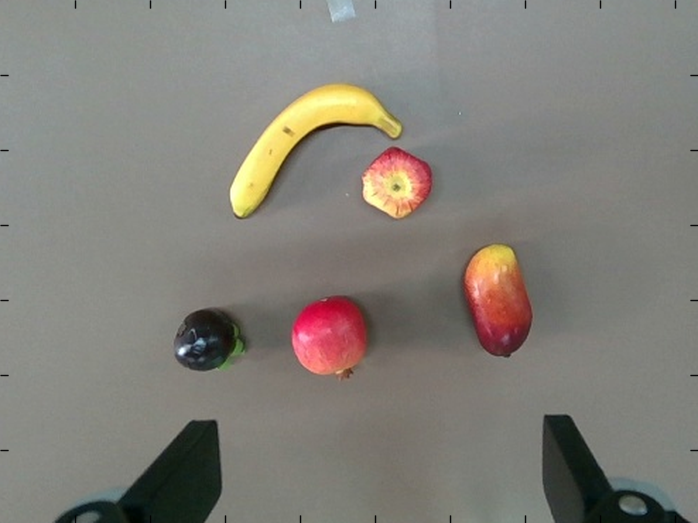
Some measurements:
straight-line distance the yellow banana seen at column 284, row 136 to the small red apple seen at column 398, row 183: 12 cm
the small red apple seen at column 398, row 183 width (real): 6 cm
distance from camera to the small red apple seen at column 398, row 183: 52 cm
